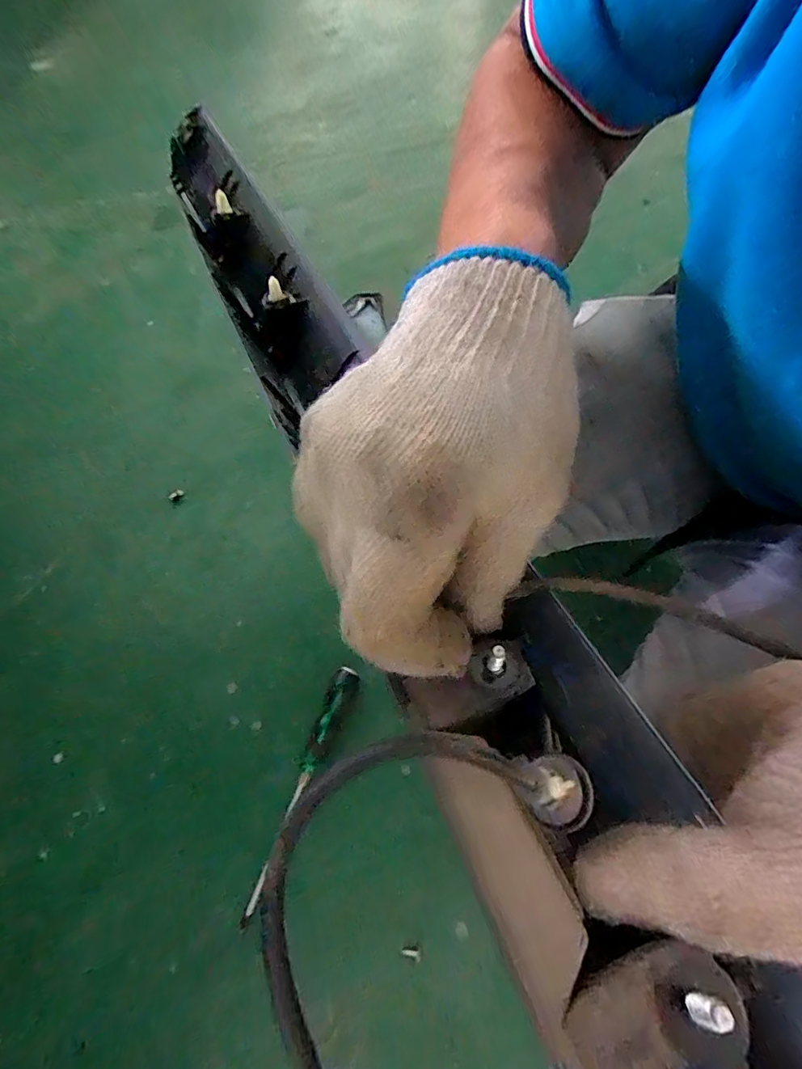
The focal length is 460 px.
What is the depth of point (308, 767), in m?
0.493
